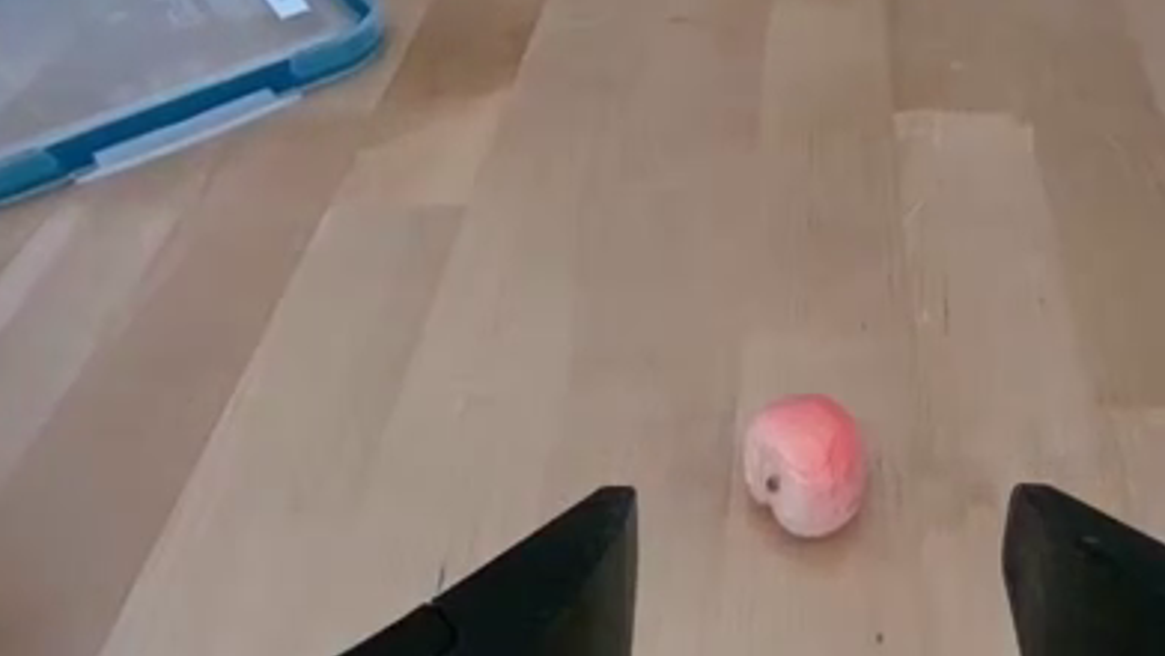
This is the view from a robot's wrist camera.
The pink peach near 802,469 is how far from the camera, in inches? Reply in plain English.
The estimated depth of the pink peach near 802,469 from the camera is 8.6 in.
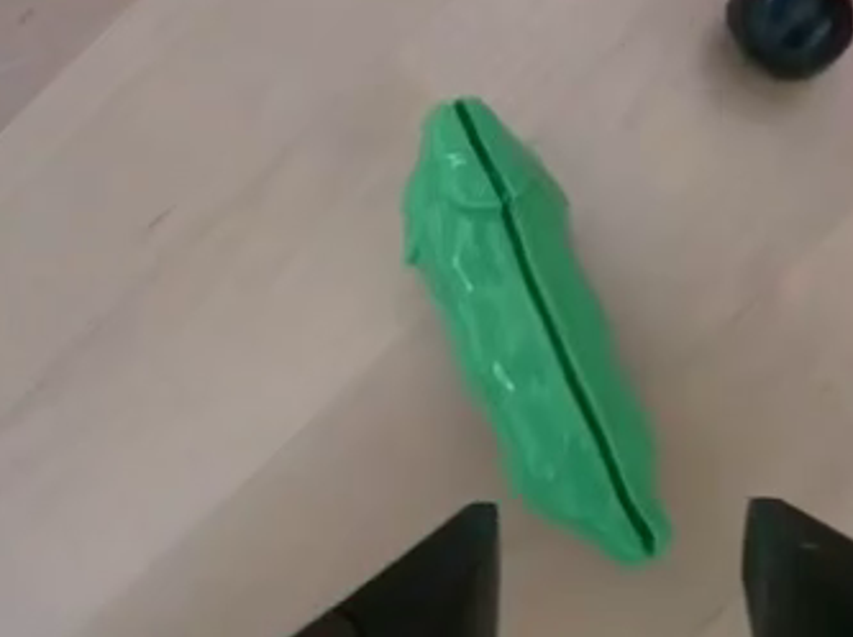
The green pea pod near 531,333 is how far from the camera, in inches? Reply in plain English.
The estimated depth of the green pea pod near 531,333 from the camera is 6.0 in.
